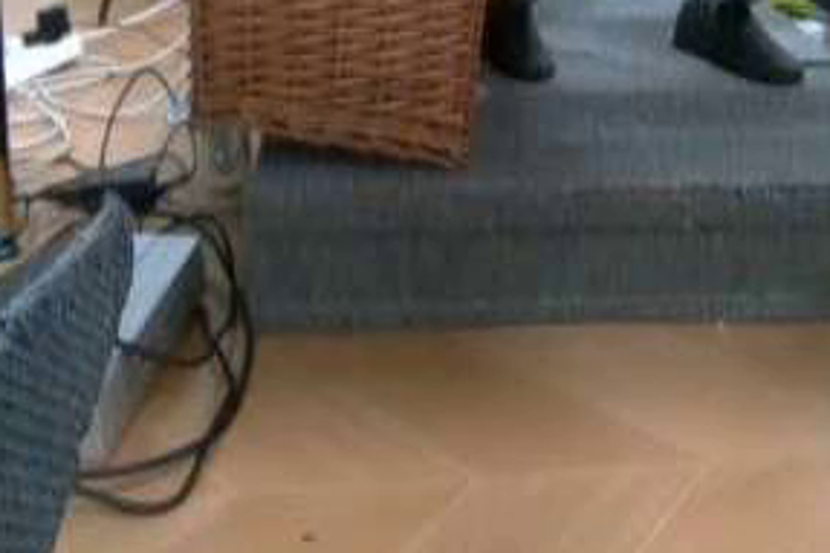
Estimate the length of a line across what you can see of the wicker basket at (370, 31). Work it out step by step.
Actual span: about 28.4 cm
Endpoints: (191, 4), (477, 48)
Span in the image = sqrt((477 - 191)^2 + (48 - 4)^2) = 289 px
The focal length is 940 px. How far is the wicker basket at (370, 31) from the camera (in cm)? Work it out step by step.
Distance = focal length * actual span / span in the image = 940 * 28.4 / 289 = 92.4 cm
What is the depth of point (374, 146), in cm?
95.4
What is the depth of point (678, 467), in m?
0.785
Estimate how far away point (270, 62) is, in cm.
93.2
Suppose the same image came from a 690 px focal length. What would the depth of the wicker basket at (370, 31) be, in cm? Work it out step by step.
Distance = focal length * actual span / span in the image = 690 * 28.4 / 289 = 67.8 cm
